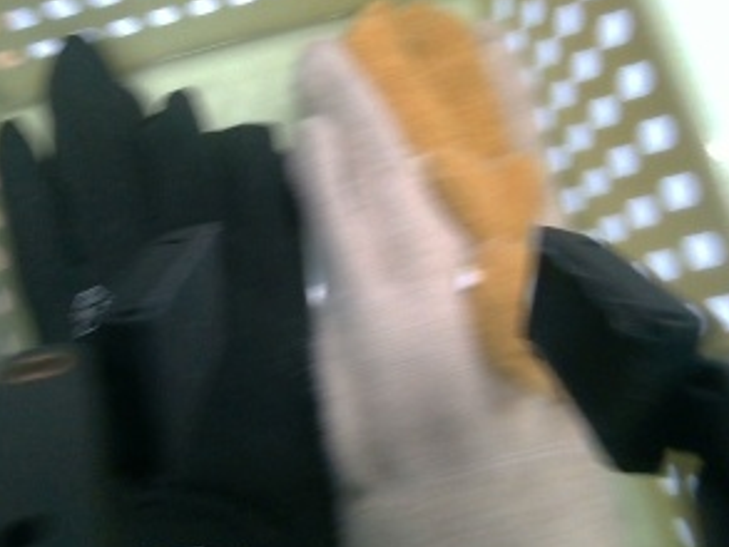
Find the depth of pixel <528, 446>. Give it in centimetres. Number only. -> 14.0
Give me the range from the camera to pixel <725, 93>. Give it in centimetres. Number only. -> 20.9
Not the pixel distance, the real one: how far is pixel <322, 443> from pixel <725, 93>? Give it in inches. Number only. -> 7.8
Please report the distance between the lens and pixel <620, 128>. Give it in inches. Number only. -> 6.1
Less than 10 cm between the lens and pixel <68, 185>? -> No
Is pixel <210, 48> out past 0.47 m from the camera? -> No
